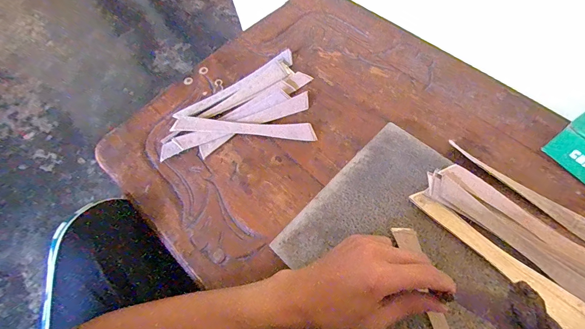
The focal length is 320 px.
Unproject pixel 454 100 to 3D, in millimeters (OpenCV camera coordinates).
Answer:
(220, -86, 430)

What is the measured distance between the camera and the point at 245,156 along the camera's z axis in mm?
425

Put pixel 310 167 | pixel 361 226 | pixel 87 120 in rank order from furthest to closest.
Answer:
pixel 87 120
pixel 310 167
pixel 361 226

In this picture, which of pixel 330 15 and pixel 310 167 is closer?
pixel 310 167

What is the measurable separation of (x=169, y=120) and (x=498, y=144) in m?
0.435

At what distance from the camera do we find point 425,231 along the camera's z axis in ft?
1.123

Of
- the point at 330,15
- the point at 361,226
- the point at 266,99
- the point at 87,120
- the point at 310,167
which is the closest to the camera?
the point at 361,226

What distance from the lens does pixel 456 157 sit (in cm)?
38.6

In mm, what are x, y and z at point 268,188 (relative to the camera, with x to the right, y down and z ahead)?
(-29, 29, 401)

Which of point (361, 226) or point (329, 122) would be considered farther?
point (329, 122)

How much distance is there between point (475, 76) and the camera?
1.475 ft

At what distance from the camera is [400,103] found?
433 mm

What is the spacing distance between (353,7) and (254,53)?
194mm

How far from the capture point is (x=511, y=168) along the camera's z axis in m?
0.375

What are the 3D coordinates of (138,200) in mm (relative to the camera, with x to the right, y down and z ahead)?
(-191, 45, 415)

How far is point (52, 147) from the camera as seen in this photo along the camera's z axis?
3.233ft

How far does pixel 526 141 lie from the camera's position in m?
0.390

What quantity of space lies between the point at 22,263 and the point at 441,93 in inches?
40.45

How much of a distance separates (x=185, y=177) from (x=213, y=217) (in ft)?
0.221

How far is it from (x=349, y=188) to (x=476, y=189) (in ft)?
0.443

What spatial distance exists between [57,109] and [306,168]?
99.4 cm

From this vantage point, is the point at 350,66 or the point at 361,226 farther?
the point at 350,66

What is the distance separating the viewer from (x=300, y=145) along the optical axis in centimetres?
42.1
